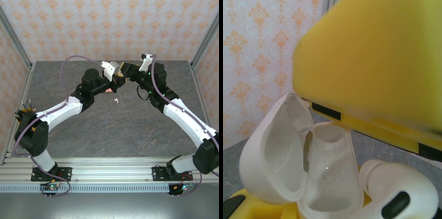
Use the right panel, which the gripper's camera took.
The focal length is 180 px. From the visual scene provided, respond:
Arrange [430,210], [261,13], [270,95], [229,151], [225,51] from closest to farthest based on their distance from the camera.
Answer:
[430,210], [225,51], [261,13], [229,151], [270,95]

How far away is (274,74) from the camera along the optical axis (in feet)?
1.802

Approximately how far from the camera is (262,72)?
513 mm

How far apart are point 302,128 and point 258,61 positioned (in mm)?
462

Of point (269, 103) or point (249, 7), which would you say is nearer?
point (249, 7)

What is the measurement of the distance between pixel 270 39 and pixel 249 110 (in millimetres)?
211

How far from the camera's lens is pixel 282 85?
0.599 meters

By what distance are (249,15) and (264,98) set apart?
0.764 feet

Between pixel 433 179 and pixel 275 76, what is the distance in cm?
55.9

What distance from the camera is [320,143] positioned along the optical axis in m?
0.087

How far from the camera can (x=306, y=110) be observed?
95 millimetres

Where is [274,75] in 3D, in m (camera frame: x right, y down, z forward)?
(-0.181, -0.107, 0.551)

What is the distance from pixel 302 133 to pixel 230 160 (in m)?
0.474

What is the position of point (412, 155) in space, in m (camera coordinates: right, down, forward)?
(0.260, 0.151, 0.590)

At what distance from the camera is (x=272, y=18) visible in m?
0.473

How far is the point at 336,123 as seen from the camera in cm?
9.6

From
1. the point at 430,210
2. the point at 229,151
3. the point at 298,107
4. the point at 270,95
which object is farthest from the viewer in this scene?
the point at 270,95

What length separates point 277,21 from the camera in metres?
0.489

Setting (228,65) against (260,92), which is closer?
(228,65)

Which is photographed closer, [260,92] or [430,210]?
[430,210]

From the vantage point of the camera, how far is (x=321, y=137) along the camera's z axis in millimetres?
94

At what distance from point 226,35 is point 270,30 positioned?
124 millimetres

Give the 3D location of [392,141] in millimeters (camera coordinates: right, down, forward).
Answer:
(30, 16, 91)
